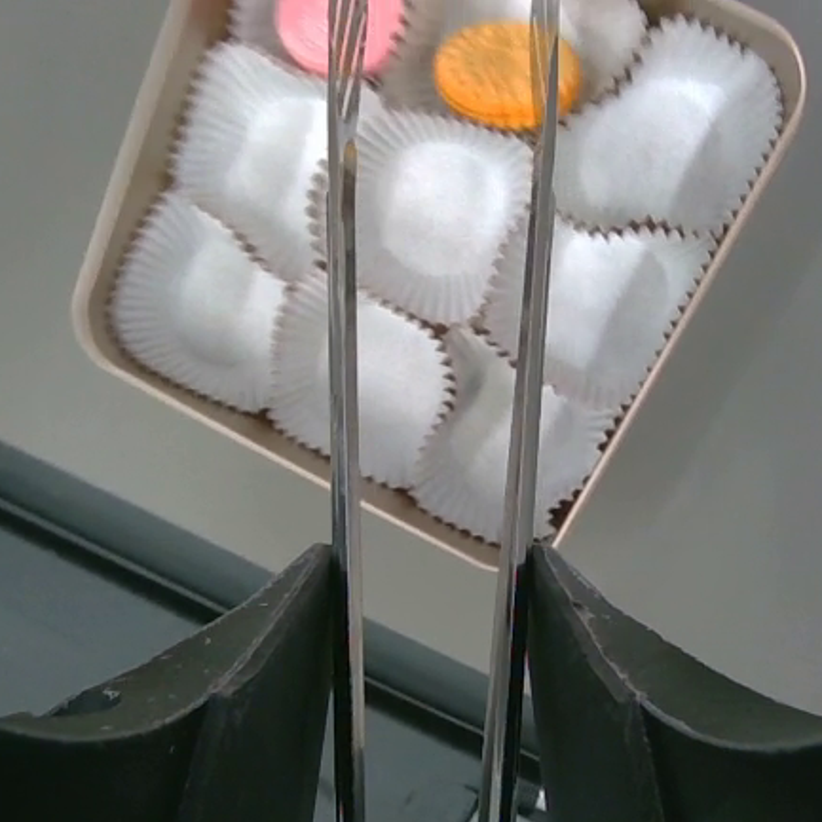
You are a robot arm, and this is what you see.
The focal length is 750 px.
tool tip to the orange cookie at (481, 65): 17.4 cm
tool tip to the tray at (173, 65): 19.0 cm
